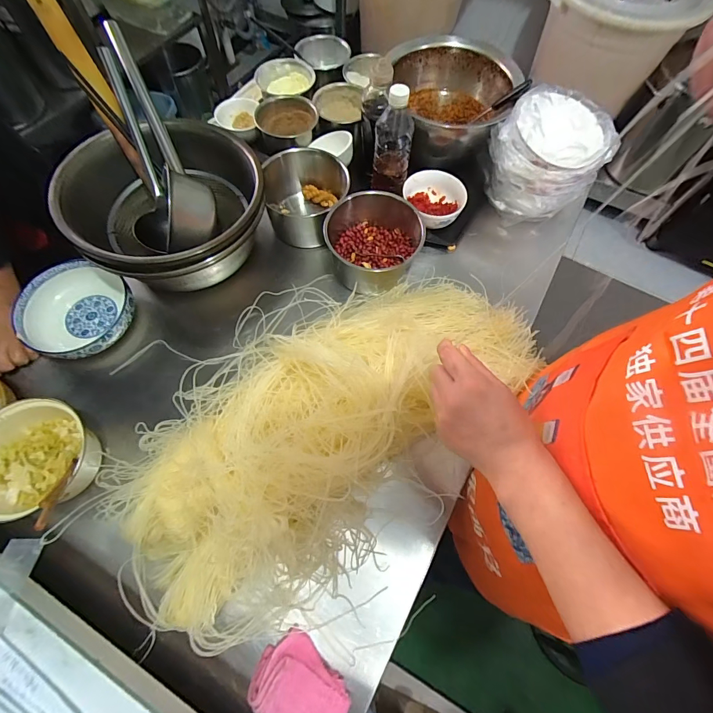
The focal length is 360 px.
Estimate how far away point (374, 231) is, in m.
0.626
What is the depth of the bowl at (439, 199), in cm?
73.6
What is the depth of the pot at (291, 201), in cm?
72.4
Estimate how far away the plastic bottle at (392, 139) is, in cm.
66.1
